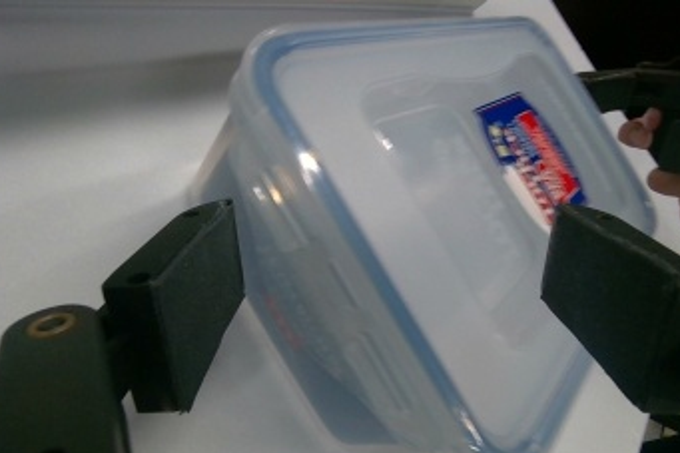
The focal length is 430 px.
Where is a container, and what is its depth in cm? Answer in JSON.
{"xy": [413, 136], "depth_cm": 11.9}
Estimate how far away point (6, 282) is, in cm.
11.0
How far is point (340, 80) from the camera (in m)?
0.111
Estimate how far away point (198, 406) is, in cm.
12.5
